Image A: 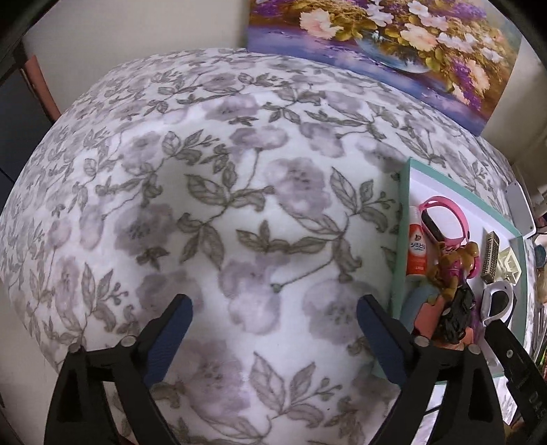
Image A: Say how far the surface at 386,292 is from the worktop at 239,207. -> roughly 0.159 m
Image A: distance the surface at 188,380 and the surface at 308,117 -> roughly 0.321 m
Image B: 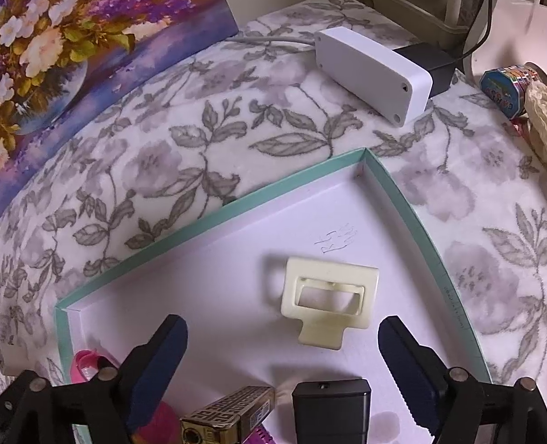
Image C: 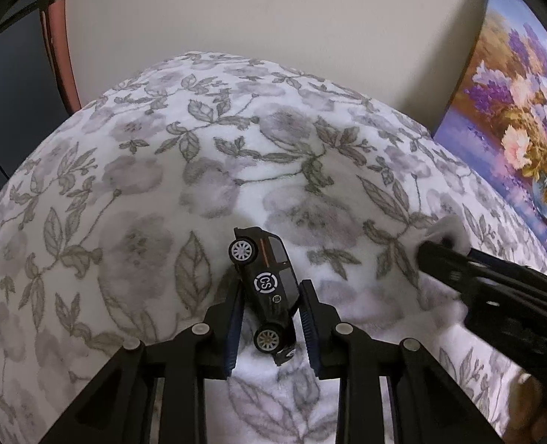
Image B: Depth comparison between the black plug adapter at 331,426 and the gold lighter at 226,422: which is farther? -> the black plug adapter
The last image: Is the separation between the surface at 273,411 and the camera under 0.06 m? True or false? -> false
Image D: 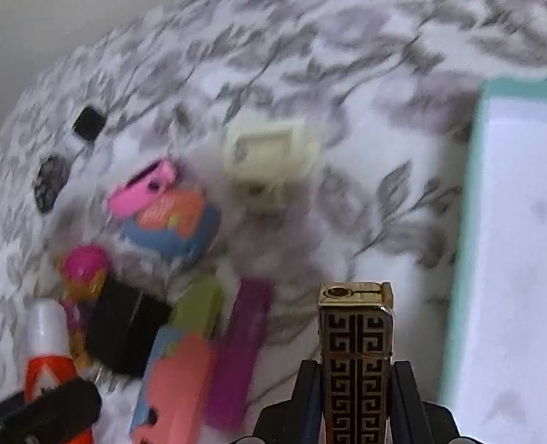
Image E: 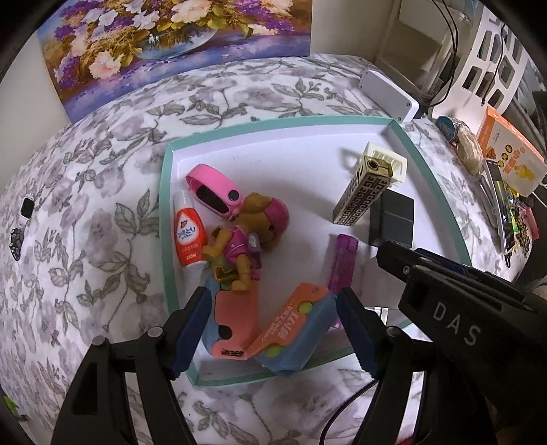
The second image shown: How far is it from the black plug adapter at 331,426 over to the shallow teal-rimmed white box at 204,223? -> roughly 0.146 m
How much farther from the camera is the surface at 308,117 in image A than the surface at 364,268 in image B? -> 0.128 m
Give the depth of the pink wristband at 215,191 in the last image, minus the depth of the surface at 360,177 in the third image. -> -0.052 m
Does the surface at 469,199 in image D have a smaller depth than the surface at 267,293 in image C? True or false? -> false
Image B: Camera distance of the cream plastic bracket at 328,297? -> roughly 0.164 m
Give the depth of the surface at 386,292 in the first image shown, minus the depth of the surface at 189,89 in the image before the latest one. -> -0.153 m
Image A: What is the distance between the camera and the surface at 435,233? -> roughly 0.182 m
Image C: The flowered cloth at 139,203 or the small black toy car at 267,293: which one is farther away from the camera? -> the flowered cloth
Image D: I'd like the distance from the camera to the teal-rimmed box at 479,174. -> roughly 0.176 m
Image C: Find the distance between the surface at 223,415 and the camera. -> roughly 0.089 m
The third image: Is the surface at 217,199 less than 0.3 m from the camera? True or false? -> true
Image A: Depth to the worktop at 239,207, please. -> roughly 0.201 m
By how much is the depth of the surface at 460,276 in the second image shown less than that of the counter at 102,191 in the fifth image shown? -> 0.053 m
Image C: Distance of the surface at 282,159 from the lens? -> roughly 0.196 m
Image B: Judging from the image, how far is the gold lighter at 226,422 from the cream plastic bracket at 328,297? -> roughly 0.101 m
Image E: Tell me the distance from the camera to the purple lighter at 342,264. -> roughly 0.169 m
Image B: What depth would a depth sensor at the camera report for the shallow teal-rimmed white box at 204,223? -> roughly 0.178 m
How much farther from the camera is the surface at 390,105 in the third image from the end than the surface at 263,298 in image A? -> 0.169 m
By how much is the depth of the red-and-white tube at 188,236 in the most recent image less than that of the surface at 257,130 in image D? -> 0.067 m
